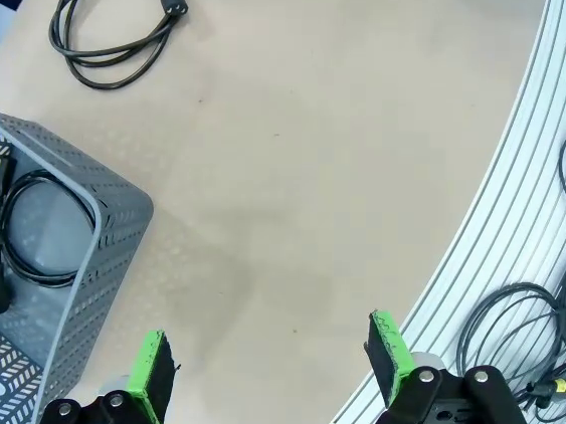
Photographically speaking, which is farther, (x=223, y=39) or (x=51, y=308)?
(x=51, y=308)

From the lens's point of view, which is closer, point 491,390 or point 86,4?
point 491,390

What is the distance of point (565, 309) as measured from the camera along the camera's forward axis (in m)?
0.471

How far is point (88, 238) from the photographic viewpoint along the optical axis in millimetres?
349

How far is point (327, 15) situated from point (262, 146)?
0.149 meters

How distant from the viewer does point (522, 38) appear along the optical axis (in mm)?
322

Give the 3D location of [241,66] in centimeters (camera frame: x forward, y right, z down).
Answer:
(33.3, -3.9, -14.1)

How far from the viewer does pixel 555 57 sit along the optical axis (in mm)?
456

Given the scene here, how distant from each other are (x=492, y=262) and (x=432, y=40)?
345mm

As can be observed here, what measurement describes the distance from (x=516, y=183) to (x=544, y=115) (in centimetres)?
13.1

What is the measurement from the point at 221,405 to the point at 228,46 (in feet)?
1.267

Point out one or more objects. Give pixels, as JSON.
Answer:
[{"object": "stored cable", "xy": [7, 223]}]

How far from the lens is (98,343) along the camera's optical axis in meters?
0.368

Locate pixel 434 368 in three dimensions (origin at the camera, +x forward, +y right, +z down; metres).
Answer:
(0.094, 0.045, 0.046)

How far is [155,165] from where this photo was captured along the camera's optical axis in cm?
34.5

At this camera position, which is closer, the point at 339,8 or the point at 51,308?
the point at 339,8

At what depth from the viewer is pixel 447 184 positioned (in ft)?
1.124

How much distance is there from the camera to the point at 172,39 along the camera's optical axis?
1.085 ft
